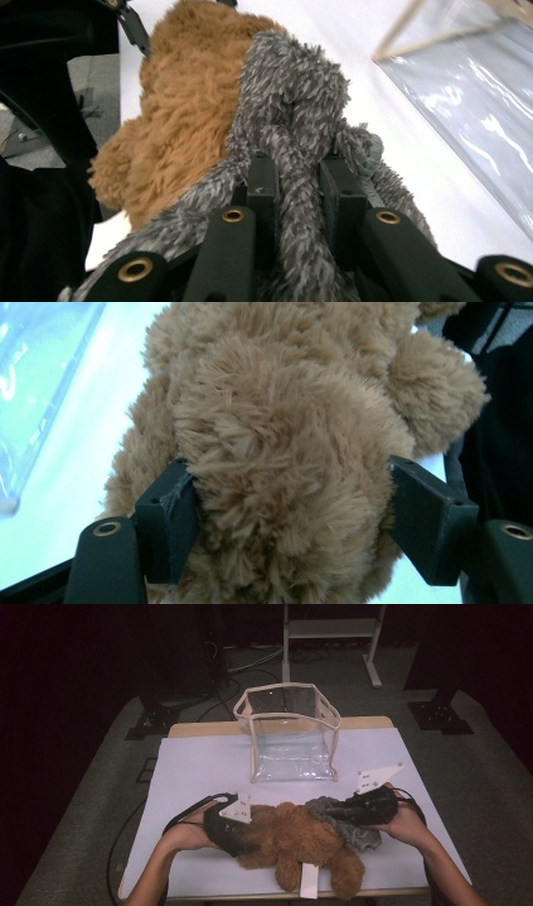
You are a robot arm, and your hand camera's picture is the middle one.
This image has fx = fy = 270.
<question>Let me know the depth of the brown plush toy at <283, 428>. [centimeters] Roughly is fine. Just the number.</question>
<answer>8</answer>
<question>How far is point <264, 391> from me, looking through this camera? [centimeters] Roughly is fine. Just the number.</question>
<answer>8</answer>
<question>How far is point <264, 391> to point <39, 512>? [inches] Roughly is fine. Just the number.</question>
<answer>8</answer>
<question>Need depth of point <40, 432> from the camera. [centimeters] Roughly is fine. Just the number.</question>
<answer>22</answer>
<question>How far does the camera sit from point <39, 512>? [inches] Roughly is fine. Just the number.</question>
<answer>8</answer>
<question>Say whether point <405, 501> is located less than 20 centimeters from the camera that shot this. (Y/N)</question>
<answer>Y.</answer>
